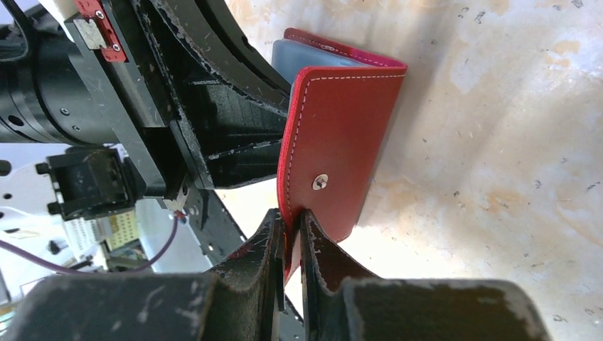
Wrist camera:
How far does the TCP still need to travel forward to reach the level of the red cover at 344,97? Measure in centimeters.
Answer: 1.5 cm
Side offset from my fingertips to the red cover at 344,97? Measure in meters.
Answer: 0.020 m to the right
